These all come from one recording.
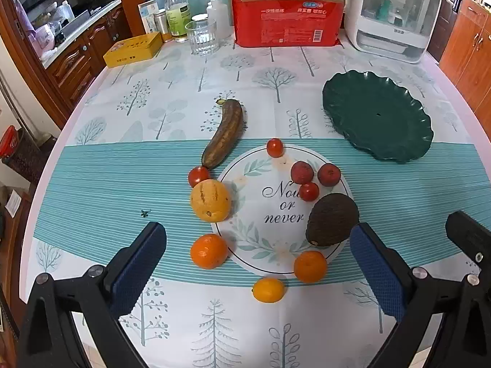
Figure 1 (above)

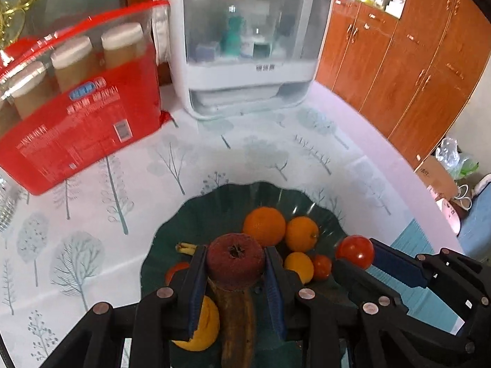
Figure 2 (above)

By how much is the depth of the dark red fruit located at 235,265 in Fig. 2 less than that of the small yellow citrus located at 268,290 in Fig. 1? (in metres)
0.116

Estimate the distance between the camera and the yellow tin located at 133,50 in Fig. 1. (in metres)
0.528

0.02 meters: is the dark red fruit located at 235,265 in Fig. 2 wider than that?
yes

